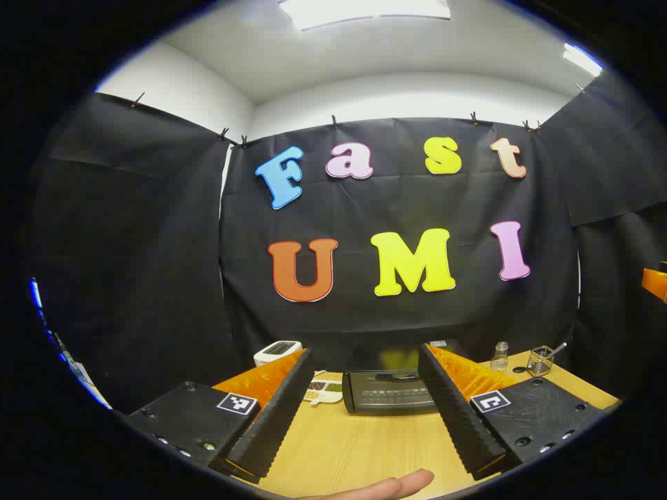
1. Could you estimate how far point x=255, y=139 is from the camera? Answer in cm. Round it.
111
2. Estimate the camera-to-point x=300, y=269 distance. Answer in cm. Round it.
93
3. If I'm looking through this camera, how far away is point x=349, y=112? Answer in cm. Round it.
111
